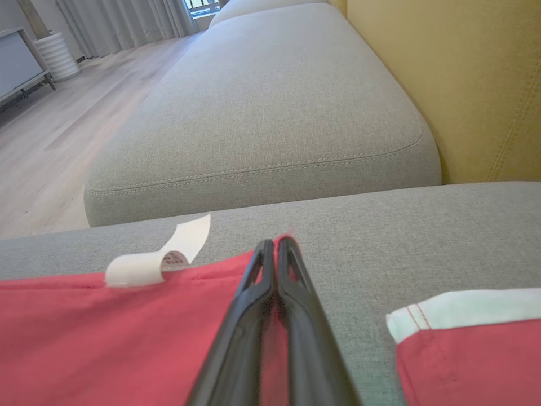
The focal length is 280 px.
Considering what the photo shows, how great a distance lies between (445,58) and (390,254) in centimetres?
33.3

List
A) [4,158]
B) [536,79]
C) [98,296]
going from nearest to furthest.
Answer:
1. [98,296]
2. [536,79]
3. [4,158]

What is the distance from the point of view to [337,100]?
0.427 m

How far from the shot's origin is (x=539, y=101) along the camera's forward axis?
0.886ft

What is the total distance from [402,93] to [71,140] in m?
1.661

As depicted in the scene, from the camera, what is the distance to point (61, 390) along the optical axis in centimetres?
14.3

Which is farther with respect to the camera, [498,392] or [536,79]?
[536,79]

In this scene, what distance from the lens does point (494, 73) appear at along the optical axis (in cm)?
29.5

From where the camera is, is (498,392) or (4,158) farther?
(4,158)

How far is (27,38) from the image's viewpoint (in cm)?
224.1

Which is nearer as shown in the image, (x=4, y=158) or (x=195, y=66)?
(x=195, y=66)

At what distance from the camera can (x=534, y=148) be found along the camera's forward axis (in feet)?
0.971

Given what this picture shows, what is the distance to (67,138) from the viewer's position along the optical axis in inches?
60.56

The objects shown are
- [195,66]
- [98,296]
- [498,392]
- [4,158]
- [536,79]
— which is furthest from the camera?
[4,158]

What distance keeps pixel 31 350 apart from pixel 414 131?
449 mm

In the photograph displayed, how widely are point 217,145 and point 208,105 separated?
4.81 inches

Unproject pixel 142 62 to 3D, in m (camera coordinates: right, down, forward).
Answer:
(-1.151, -1.266, 2.578)

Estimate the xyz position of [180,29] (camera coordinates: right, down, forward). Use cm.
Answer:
(-97.1, -187.0, 311.0)

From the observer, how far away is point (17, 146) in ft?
5.322

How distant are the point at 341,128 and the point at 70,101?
242.5 centimetres

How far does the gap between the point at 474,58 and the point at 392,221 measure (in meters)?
0.245

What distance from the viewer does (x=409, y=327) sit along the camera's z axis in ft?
0.403

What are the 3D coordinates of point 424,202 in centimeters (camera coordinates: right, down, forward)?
(13.6, -0.1, 24.3)
